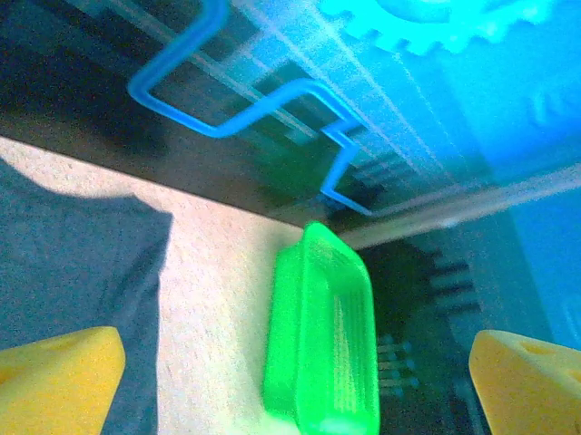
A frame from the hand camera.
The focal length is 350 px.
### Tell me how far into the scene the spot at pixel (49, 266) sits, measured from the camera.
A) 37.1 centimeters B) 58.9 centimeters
A

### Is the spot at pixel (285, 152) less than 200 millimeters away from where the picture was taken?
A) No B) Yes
A

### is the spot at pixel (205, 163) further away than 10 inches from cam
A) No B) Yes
B

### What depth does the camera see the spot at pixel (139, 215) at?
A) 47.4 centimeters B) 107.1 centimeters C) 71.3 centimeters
A

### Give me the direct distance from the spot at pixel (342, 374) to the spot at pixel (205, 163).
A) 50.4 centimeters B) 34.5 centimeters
A

